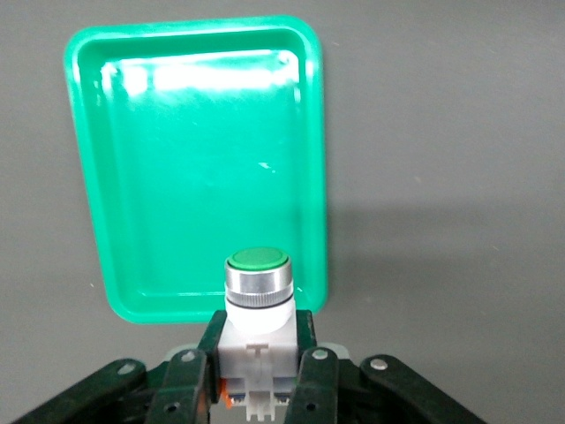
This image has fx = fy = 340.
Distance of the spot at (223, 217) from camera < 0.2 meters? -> No.
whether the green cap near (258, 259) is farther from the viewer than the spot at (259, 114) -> No.
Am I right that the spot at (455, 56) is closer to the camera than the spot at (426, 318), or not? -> Yes.
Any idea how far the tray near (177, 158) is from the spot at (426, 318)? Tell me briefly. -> Roughly 0.367 meters.
